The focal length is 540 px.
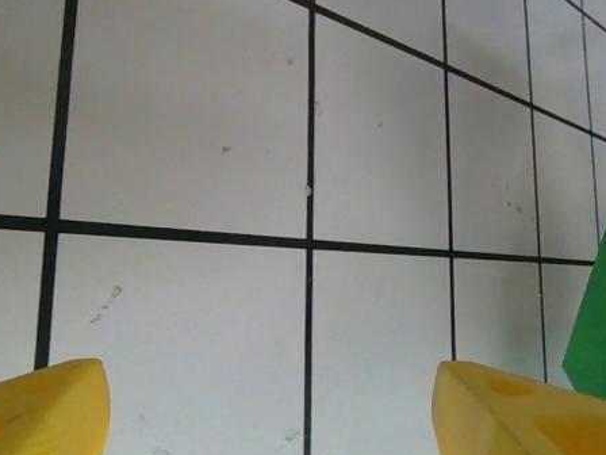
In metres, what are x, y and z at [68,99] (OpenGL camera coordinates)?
(-0.069, 0.037, -0.149)

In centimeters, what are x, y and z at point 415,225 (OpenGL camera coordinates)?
(5.4, 0.1, -26.2)

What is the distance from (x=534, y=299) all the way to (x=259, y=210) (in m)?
0.220

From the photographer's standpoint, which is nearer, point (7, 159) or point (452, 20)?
point (7, 159)

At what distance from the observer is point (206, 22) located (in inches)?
7.25

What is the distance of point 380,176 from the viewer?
0.806 feet

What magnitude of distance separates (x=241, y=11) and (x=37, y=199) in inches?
4.09

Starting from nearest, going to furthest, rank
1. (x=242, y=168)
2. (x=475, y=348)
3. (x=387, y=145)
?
(x=242, y=168)
(x=387, y=145)
(x=475, y=348)

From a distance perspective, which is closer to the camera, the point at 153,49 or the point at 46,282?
the point at 46,282

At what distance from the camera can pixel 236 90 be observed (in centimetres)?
19.2

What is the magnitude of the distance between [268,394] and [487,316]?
0.155m

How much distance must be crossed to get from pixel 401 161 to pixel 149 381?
0.153 meters

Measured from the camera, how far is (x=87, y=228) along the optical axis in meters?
0.152

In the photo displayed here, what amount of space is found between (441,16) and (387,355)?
0.181 meters

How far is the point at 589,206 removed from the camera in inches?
16.25

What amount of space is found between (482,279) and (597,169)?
0.198 metres

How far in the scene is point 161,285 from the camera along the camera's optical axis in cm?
16.8

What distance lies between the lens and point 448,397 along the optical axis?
0.301 ft

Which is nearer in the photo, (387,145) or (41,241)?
(41,241)

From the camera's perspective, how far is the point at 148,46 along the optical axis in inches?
6.61

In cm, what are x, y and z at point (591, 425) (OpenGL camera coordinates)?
(3.8, -2.6, -7.5)

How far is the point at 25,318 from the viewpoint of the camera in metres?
0.139

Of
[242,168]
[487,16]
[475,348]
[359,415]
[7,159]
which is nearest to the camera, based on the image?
[7,159]
